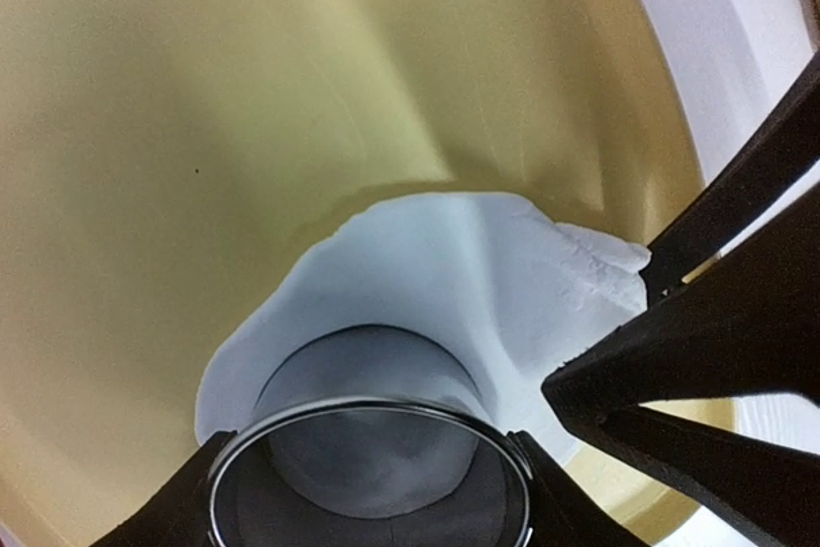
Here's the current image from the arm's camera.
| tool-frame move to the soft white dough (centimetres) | 2.9 right, 3.4 up, 1.5 forward |
